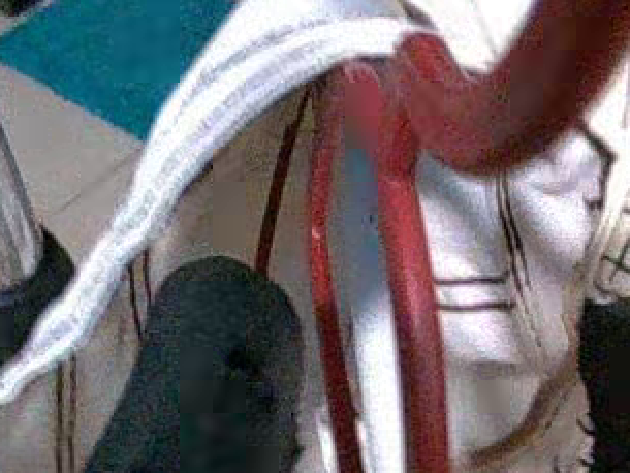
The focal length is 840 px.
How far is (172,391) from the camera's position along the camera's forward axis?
72mm

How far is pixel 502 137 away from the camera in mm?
72

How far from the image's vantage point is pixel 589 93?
0.072m

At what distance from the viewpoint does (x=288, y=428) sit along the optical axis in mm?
77

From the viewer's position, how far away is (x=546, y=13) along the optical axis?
0.070 m

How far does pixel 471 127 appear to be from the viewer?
0.073 meters

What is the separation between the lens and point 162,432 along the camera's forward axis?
0.068 m
